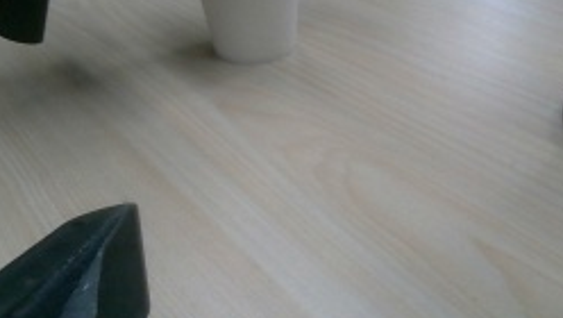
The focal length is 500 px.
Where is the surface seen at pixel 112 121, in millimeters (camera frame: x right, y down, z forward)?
(-87, -19, 269)

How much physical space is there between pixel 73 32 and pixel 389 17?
0.740ft

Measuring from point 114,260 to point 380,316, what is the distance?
10.3 centimetres

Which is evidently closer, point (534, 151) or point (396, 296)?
point (396, 296)

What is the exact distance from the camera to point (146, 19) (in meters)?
0.381

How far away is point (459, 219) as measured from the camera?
0.194 metres

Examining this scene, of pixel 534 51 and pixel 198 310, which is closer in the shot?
pixel 198 310

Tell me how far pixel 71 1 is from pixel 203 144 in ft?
0.788

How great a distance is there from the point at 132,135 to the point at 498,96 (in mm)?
197

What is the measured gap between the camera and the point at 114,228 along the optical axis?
0.286ft

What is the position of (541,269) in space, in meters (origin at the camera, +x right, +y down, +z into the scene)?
(0.095, 0.040, 0.170)

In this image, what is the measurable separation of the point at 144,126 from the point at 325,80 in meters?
0.105

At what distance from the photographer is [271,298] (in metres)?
0.170

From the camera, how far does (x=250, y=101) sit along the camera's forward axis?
0.914 ft

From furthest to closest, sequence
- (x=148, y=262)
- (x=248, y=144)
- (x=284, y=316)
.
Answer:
(x=248, y=144) > (x=148, y=262) > (x=284, y=316)

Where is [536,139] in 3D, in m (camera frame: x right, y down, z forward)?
(0.127, -0.010, 0.234)

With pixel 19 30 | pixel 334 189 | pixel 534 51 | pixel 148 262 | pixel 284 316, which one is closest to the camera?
pixel 284 316

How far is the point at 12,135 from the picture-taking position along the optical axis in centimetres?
26.3

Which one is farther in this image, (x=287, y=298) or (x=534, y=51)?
(x=534, y=51)

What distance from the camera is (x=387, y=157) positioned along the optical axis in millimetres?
230

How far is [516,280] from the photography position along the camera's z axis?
16.7 cm

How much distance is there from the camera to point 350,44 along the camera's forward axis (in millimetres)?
332

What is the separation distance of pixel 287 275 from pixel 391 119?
0.376ft
